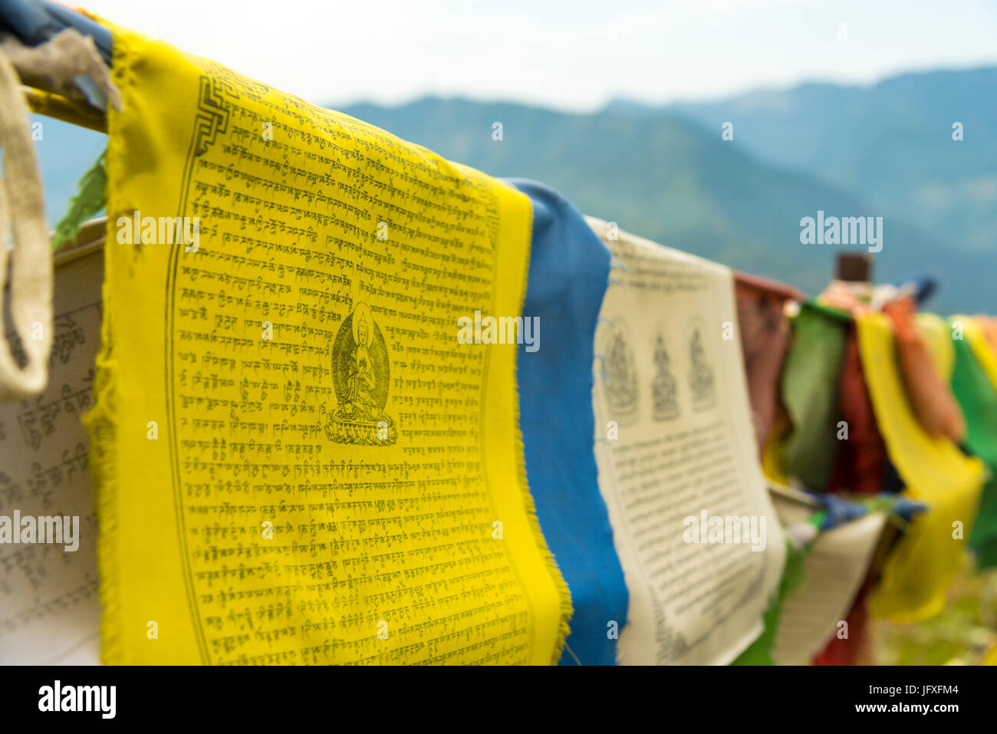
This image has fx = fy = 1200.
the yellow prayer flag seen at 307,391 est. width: 0.24 meters
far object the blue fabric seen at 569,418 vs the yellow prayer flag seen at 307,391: The blue fabric
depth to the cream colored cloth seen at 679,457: 0.77 meters
